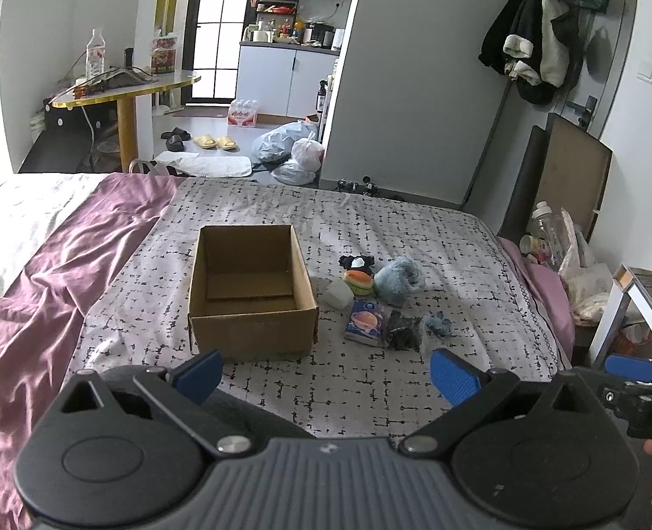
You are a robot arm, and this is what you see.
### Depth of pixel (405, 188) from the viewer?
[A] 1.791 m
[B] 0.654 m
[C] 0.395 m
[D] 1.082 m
A

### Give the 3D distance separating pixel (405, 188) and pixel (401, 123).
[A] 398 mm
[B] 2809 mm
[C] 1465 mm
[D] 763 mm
A

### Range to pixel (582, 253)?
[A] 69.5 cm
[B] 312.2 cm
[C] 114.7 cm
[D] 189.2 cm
A

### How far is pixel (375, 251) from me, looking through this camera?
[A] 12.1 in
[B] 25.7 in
B

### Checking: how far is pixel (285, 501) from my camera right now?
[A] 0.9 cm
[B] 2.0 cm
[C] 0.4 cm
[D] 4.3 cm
D

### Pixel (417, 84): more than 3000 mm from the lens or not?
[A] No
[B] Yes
A

